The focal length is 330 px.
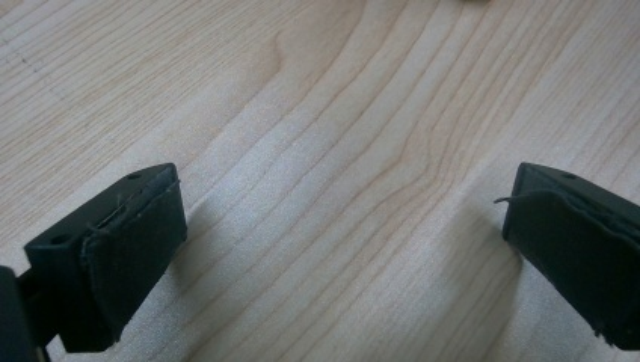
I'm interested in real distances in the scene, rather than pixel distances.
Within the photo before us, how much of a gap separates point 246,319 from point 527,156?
0.365ft

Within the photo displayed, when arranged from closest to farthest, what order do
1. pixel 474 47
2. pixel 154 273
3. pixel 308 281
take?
pixel 154 273 → pixel 308 281 → pixel 474 47

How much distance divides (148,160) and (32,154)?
4.2 centimetres

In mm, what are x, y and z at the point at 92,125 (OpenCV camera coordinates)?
(-85, -21, 122)

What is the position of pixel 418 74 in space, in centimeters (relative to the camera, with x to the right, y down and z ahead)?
(4.0, -4.3, 13.2)

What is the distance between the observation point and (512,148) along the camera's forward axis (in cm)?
11.9

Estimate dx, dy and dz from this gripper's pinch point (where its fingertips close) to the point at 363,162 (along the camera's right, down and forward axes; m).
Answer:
(0.006, -0.009, 0.006)

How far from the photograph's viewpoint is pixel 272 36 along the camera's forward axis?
0.457ft

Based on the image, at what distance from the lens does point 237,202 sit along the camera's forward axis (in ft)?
0.367

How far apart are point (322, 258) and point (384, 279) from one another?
0.021 meters

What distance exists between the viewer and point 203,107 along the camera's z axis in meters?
0.125

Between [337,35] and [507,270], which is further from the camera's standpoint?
[337,35]

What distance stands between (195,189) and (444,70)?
107mm

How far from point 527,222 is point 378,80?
76 millimetres

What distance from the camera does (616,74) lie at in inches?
5.05

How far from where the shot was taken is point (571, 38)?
0.136 meters

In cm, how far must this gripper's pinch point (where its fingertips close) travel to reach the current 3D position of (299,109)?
3.7

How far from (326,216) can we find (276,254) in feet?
0.067

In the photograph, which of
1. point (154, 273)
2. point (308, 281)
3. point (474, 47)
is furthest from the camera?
point (474, 47)

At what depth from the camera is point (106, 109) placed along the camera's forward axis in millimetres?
125

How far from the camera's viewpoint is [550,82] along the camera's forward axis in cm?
12.8

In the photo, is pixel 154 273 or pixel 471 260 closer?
pixel 154 273

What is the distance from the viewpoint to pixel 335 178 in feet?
0.379

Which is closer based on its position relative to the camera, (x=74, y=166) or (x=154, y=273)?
(x=154, y=273)

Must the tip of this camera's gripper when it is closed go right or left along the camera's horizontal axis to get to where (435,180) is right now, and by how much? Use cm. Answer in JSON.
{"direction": "right", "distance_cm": 3.1}

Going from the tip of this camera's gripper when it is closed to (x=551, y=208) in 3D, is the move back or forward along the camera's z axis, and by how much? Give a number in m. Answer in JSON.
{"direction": "back", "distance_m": 0.039}

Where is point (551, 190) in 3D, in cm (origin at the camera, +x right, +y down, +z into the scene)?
(5.2, 0.2, 7.3)
